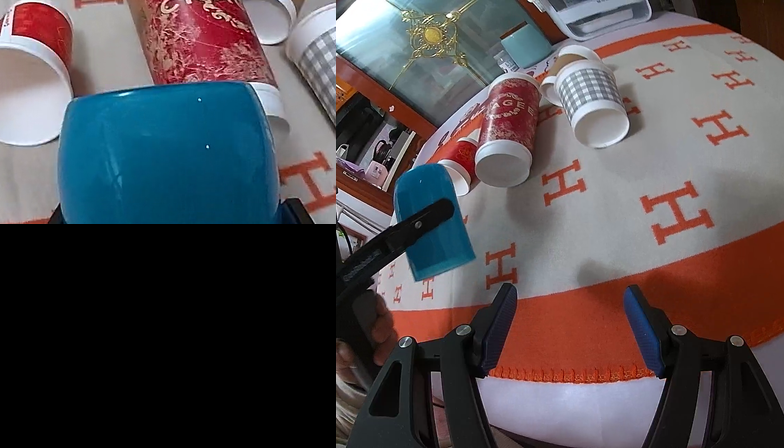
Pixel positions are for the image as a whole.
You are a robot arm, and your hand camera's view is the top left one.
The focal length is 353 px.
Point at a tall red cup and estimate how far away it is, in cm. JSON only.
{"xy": [202, 19], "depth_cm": 18.2}
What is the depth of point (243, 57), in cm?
17.1
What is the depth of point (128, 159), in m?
0.073
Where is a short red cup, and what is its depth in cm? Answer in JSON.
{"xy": [19, 76], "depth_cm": 16.4}
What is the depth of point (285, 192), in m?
0.199
